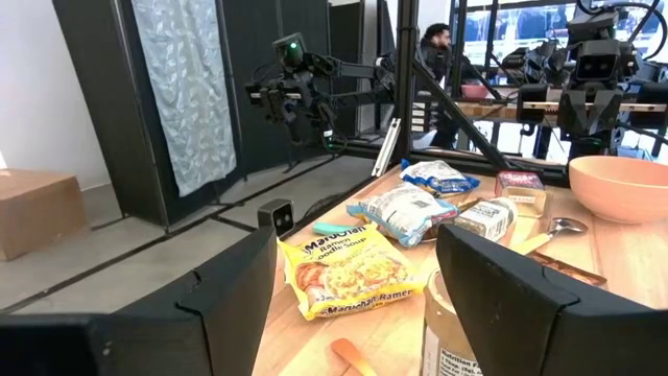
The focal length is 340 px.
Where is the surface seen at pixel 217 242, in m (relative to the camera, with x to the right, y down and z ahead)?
(-0.769, 0.381, 2.265)

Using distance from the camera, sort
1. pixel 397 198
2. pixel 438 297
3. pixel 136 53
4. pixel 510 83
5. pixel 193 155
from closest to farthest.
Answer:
1. pixel 438 297
2. pixel 397 198
3. pixel 510 83
4. pixel 136 53
5. pixel 193 155

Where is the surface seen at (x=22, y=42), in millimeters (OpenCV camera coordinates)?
(-2035, -938, 2209)

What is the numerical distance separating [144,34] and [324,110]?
6.144 ft

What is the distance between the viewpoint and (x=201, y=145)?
2656 mm

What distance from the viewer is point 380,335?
31.8 centimetres

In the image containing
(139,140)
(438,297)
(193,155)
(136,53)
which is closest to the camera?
(438,297)

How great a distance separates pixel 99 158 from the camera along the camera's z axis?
2.709 meters

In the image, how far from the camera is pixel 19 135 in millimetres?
2268

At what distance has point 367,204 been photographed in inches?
19.16

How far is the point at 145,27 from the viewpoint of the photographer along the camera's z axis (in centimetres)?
213.5

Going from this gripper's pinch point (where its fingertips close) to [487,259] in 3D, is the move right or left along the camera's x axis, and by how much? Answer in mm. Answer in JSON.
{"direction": "right", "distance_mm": 25}

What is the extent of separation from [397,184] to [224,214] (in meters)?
2.228

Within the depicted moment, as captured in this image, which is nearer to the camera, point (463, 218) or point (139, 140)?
point (463, 218)

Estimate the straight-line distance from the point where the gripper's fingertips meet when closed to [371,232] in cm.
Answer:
31.1

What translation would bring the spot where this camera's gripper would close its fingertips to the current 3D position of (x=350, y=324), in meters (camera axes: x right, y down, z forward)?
(0.006, 0.118, 0.224)

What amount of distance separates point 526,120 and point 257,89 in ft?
2.007

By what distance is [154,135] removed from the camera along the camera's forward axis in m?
2.304

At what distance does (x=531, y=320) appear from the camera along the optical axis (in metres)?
0.064

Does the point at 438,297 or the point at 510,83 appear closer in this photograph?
the point at 438,297

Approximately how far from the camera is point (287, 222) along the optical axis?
499 millimetres

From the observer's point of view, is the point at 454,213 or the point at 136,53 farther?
the point at 136,53

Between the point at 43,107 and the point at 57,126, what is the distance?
15.6 centimetres

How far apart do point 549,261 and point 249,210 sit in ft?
8.171

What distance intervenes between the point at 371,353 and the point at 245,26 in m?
3.055

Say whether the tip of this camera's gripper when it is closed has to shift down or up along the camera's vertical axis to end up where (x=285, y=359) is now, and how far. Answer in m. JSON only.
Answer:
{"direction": "down", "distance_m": 0.134}

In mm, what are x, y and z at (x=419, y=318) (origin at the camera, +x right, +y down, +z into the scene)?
(86, 132, 337)
